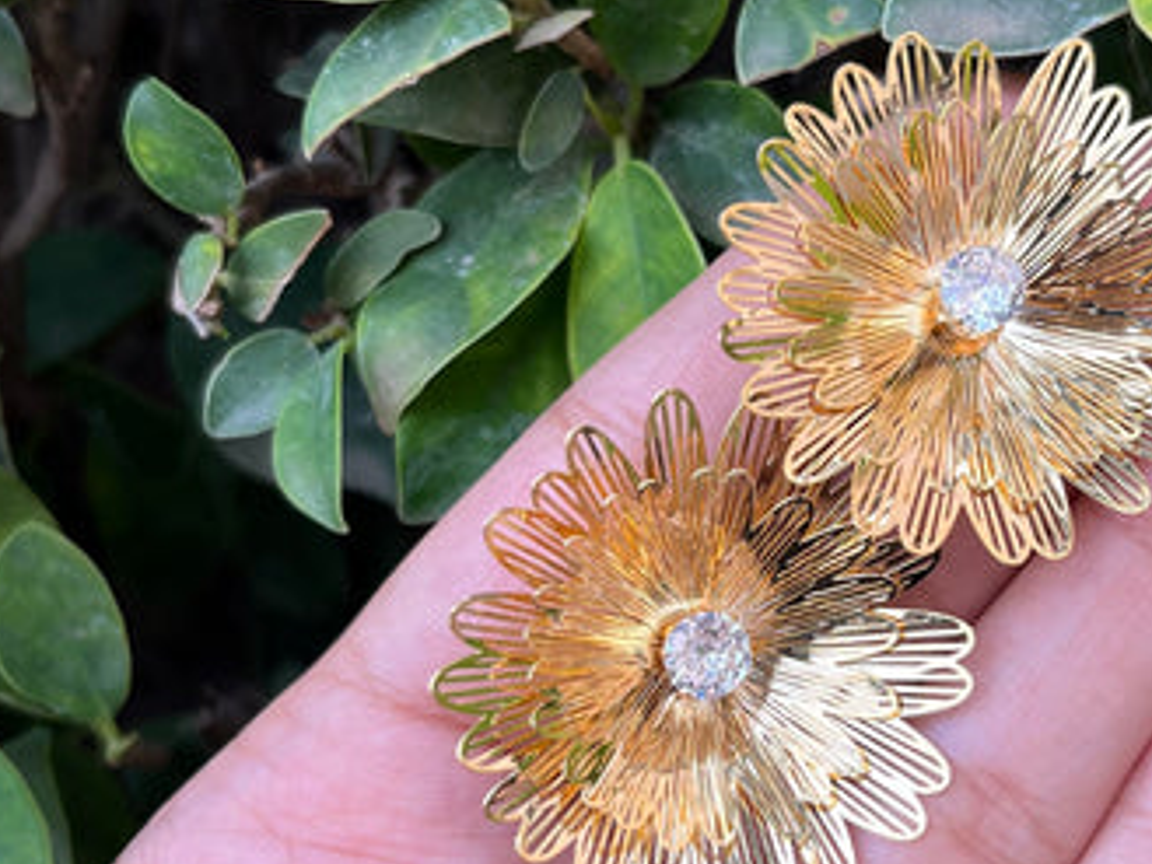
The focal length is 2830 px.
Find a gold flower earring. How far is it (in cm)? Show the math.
Position in the image: (702, 673)
Edges: (533, 505), (912, 834)
Apparent size = √((912 - 533)² + (834 - 505)²) = 502 px
True size ≈ 3.9 cm
Depth = focal length · true size / apparent size = 2830 · 3.9 / 502 = 22.0 cm
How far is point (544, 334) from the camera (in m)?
0.217
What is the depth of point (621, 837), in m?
0.214
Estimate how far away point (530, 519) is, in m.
0.213
